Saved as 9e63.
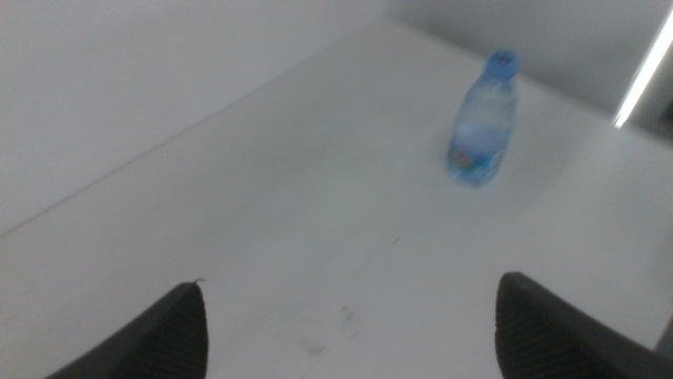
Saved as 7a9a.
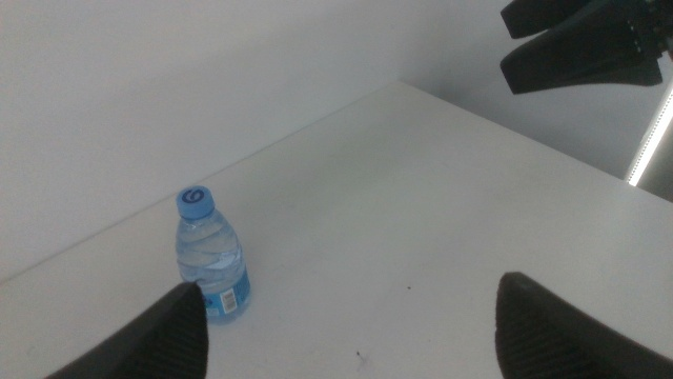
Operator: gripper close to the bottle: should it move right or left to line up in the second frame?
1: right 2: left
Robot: 2: left
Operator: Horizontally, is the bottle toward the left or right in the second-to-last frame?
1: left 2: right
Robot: 2: right
